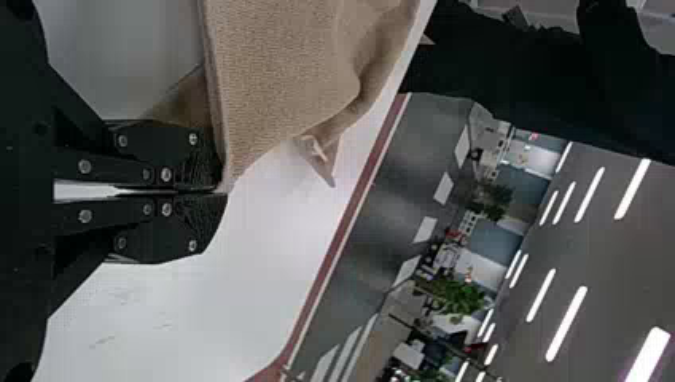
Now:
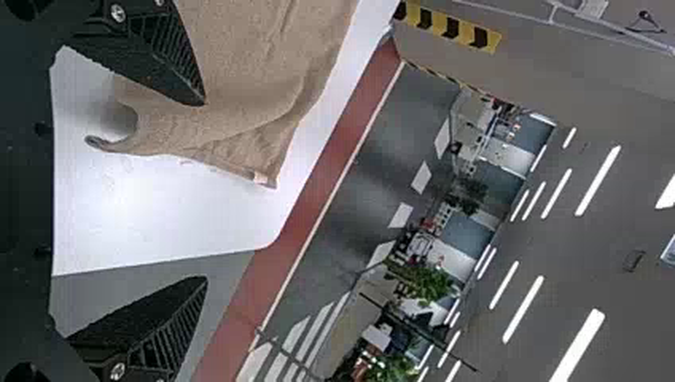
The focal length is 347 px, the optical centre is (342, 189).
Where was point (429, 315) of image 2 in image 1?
[463, 335]
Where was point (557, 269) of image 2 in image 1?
[604, 278]
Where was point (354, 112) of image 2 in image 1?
hidden
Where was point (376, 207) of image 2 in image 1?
[399, 224]
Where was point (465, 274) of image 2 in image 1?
[496, 283]
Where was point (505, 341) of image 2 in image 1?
[549, 358]
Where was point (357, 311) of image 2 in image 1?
[386, 333]
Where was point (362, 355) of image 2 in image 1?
[395, 374]
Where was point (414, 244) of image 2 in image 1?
[441, 256]
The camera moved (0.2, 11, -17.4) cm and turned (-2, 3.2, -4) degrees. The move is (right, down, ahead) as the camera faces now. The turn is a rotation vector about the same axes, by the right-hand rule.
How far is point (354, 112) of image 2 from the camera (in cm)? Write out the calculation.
In image 1: hidden, so can't triangulate
Estimated depth ≈ 281.2 cm
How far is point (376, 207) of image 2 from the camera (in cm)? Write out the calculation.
In image 1: (399, 224)
Lens distortion: small
With the camera's turn undone = (399, 224) rotated by (2, -3.2, 4) degrees = (377, 215)
Shift in y = 215 - 207 = 8 px, too small to triangulate
Estimated depth ≈ 516.9 cm
